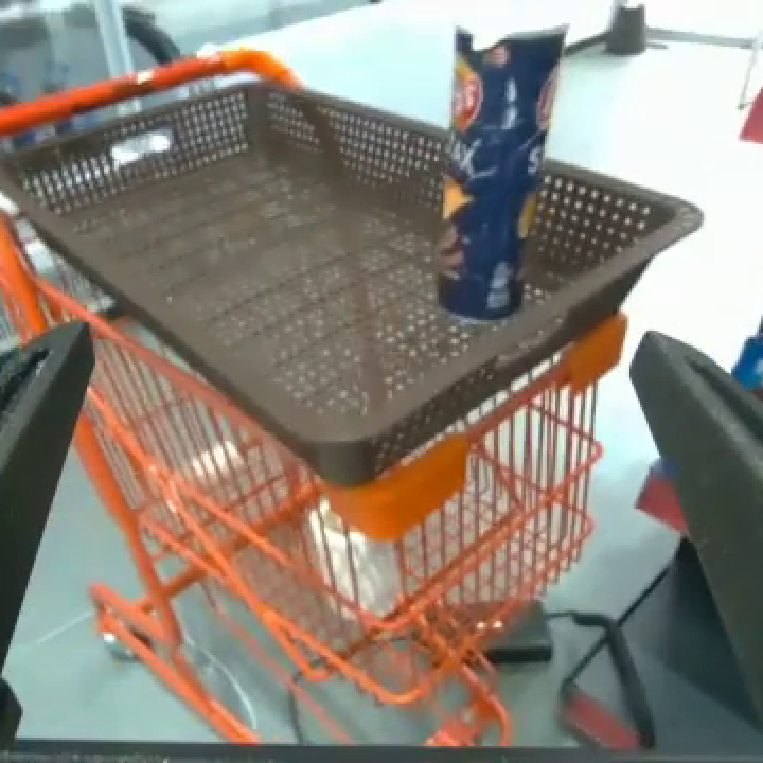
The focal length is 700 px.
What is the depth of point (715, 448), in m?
0.102
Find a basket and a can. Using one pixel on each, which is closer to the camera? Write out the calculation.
Basket: pixel (244, 253), depth ≈ 63.8 cm
Can: pixel (499, 172), depth ≈ 44.4 cm
Compare the depths: 44.4 < 63.8
Answer: can
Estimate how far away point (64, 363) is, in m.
0.111
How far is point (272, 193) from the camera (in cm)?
70.8
